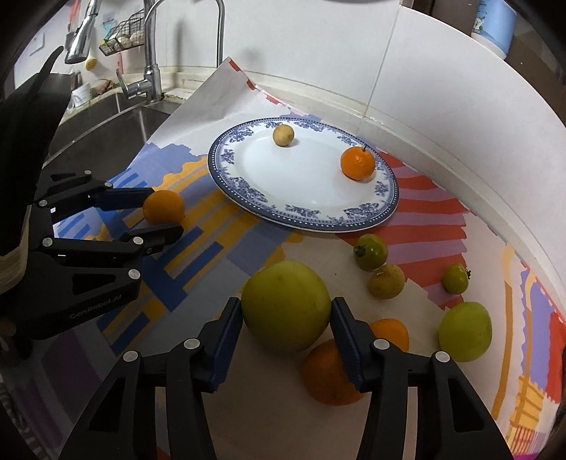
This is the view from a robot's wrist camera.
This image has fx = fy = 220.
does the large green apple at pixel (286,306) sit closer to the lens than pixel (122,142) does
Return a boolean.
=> True
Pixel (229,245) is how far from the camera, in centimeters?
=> 16.5cm
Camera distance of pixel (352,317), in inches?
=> 3.6in
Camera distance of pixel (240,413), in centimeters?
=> 9.8cm
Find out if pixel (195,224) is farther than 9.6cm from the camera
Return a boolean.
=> True
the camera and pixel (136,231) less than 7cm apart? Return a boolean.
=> False
